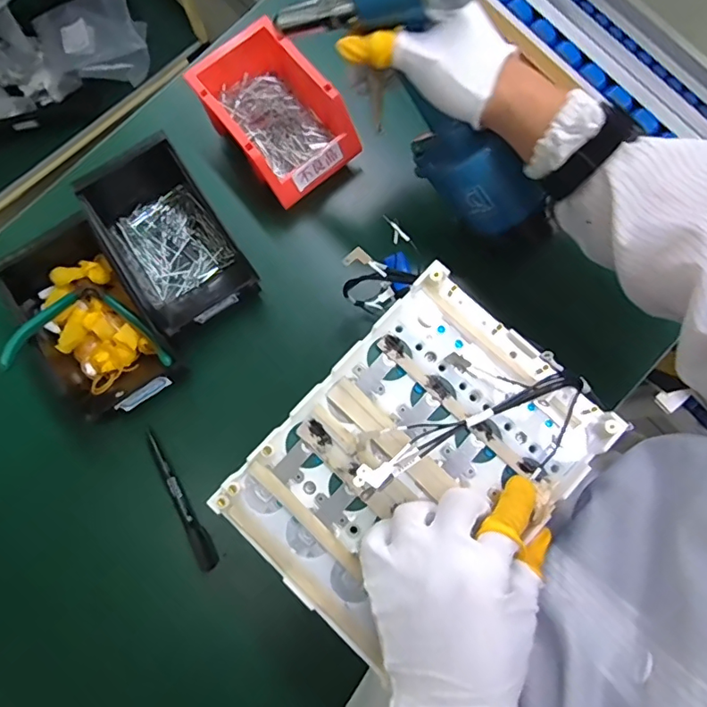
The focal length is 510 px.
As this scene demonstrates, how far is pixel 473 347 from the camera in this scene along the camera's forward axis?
0.37 m

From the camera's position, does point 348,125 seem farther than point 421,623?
Yes

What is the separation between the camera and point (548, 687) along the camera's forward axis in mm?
341

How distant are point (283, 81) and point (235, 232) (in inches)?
6.78

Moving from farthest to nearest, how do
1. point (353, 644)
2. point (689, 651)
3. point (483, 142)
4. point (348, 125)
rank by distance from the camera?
point (348, 125), point (483, 142), point (353, 644), point (689, 651)

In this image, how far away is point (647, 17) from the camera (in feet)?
3.40

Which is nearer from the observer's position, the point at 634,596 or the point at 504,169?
the point at 634,596

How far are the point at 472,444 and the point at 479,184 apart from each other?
22.7cm

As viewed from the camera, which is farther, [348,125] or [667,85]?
[667,85]

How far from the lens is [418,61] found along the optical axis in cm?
34.8

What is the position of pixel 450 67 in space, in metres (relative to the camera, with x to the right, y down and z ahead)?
(0.066, -0.195, 0.347)

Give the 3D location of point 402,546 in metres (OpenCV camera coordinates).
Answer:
(0.029, 0.115, 0.303)

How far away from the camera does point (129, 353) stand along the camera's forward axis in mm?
508

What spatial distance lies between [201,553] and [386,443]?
0.25m

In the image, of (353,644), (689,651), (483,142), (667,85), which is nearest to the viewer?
(689,651)

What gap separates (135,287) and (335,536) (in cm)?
28.8

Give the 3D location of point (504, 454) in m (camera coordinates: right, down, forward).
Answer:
(0.106, 0.071, 0.357)

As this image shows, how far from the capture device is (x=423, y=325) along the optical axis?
14.84 inches

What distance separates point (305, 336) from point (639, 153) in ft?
1.14

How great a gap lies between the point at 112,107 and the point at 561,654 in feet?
4.86

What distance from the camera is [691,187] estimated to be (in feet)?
1.11

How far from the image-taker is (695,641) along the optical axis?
272 mm

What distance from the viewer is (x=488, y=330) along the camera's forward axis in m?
0.37
